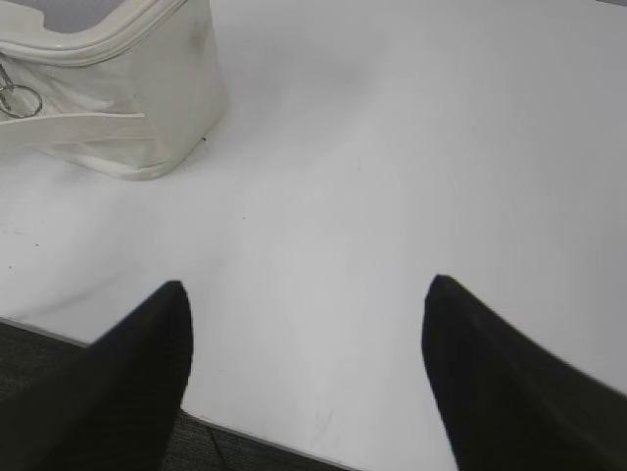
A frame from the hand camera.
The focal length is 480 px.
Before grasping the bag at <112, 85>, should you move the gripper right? Nope.
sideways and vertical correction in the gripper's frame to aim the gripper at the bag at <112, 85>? Left 4.6 inches, up 1.0 inches.
